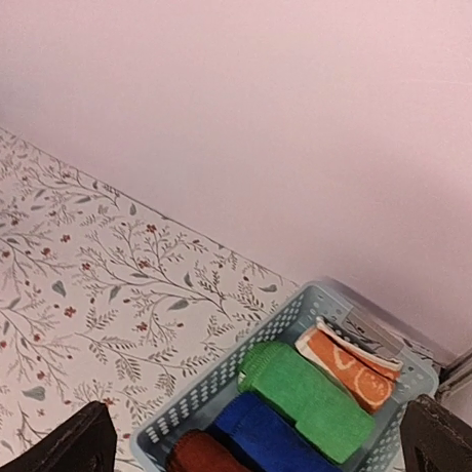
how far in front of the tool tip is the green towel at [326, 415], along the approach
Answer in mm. Roughly 164 millimetres ahead of the tips.
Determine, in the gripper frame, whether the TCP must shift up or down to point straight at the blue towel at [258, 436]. In the gripper's own frame, the vertical direction toward the blue towel at [258, 436] is down.
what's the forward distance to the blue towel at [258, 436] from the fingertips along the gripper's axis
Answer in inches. Approximately 5.5 inches.
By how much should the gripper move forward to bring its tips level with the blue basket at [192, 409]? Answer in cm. The blue basket at [192, 409] is 17.8 centimetres ahead.
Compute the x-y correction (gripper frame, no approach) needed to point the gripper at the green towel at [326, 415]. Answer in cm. Move the gripper 7.6 centimetres to the right and 22.0 centimetres down.
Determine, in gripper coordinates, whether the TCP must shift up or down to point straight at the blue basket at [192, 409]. In the gripper's frame, pointing straight at the blue basket at [192, 409] requires the gripper to move down.
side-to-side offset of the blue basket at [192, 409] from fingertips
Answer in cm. 6.8 centimetres to the left or so.
